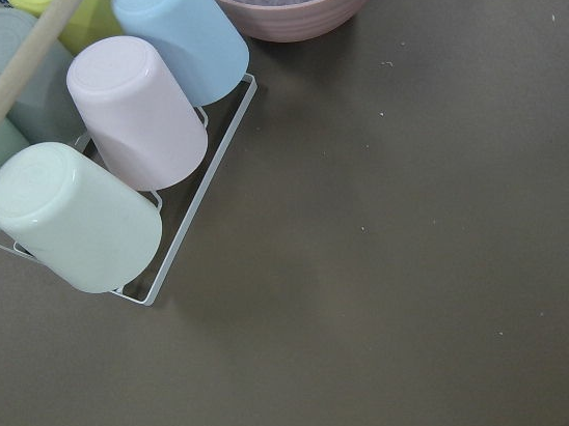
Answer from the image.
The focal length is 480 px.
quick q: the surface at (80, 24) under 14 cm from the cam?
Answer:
No
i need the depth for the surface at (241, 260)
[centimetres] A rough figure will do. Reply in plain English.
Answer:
The depth of the surface at (241, 260) is 41 cm.
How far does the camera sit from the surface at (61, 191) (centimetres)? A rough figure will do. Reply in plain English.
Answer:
The depth of the surface at (61, 191) is 27 cm.
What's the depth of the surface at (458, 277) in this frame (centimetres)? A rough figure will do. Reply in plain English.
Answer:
Seen from the camera, the surface at (458, 277) lies at a depth of 38 cm.
